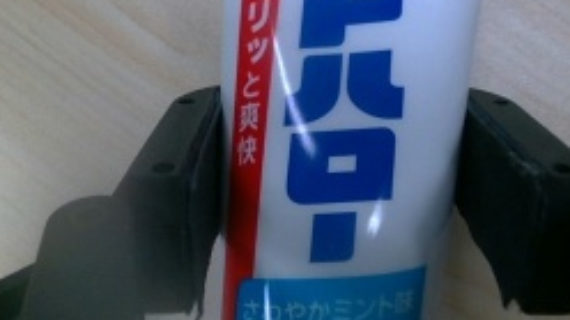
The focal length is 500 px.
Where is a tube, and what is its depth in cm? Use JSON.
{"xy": [359, 49], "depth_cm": 7.4}
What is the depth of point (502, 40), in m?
0.11
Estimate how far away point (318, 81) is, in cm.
7.3
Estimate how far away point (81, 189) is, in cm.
12.1
